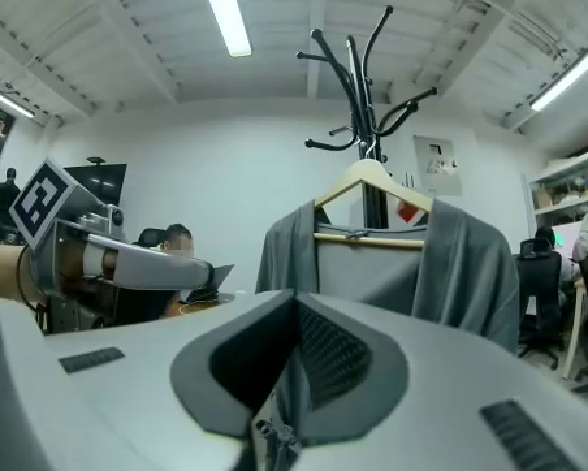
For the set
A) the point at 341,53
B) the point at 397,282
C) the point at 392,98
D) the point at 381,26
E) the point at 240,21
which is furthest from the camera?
the point at 392,98

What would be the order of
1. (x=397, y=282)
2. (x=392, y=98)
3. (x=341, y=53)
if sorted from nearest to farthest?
1. (x=397, y=282)
2. (x=341, y=53)
3. (x=392, y=98)

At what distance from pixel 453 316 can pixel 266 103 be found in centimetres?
228.7

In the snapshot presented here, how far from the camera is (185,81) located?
168.4 cm

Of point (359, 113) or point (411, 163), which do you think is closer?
point (359, 113)

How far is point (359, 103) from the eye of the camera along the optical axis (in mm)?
364

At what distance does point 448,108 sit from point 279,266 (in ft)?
8.069

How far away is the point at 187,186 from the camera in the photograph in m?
1.790

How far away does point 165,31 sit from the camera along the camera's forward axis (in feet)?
3.273

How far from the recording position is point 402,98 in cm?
156.8

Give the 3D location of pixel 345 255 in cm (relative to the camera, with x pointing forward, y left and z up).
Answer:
(31.7, -8.3, -3.4)

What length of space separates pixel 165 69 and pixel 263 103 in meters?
1.232

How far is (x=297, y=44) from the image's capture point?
126.5 cm

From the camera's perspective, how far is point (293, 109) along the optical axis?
5.899ft

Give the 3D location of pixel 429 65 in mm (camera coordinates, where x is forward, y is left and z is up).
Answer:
(1260, -1388, 1607)

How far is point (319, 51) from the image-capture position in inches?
47.03

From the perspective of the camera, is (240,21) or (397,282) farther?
(240,21)

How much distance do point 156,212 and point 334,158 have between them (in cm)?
189.9

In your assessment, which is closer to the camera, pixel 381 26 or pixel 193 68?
pixel 381 26

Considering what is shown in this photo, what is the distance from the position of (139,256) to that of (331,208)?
1670 millimetres

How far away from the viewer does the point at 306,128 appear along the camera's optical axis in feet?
5.830

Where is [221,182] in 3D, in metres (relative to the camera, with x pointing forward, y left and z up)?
(1.778, 0.702, 0.494)

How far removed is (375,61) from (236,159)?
1723 millimetres
